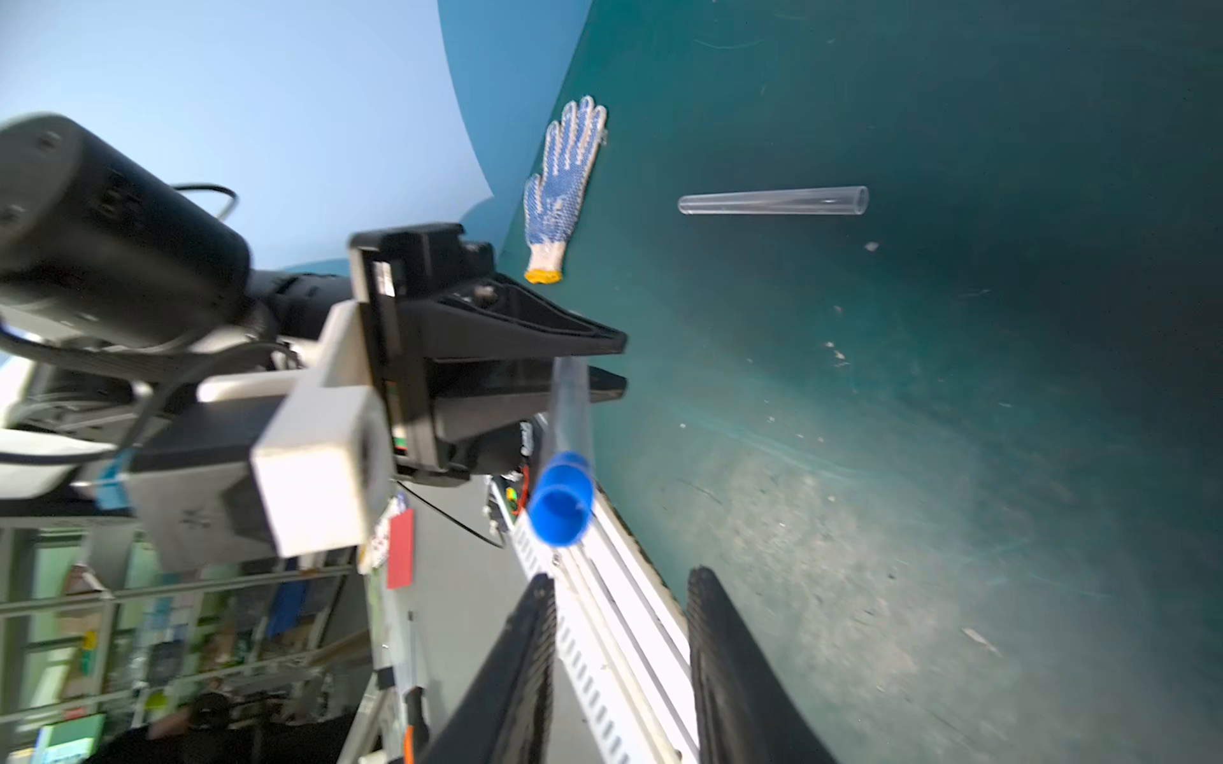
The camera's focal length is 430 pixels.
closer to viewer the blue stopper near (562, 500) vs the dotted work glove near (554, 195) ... blue stopper
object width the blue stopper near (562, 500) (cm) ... 1.6
